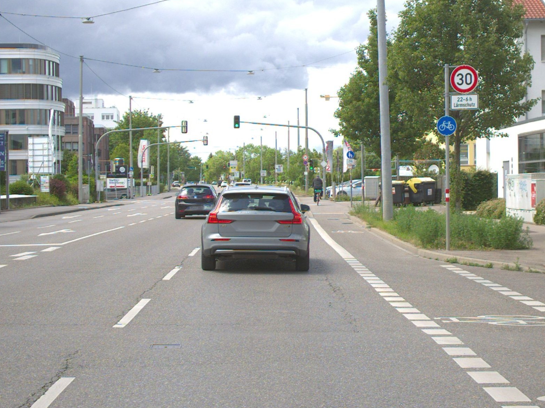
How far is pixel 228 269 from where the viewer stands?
1995 cm

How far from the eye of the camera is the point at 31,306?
1423 cm

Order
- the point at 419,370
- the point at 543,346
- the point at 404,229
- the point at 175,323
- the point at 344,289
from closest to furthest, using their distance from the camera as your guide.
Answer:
the point at 419,370
the point at 543,346
the point at 175,323
the point at 344,289
the point at 404,229

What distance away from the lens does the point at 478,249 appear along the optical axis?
25.3 m

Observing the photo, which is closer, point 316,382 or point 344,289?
point 316,382

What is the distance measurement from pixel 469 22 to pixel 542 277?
34.5 ft

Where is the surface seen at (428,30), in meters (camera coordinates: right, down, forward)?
(3.78, -4.17, 28.74)

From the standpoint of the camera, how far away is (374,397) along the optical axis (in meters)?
8.41

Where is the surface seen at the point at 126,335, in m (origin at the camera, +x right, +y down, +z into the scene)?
(-1.41, 1.27, 11.54)

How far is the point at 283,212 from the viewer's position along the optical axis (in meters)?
19.1

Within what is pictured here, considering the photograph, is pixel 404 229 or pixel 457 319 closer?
pixel 457 319

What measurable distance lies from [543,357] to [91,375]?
12.8 feet

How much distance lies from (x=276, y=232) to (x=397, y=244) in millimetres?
9814

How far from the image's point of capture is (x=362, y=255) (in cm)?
2489

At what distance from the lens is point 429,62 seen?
92.9 feet

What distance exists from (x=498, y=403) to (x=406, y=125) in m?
40.2

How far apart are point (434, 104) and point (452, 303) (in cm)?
1431

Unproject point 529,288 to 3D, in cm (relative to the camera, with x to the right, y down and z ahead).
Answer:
(372, 122, 1717)

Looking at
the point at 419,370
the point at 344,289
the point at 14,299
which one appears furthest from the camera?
the point at 344,289

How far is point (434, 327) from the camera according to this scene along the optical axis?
1238 centimetres

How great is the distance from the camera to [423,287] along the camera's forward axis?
17.3 m

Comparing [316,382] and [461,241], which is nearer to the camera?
[316,382]

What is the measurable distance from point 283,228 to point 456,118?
24.0ft
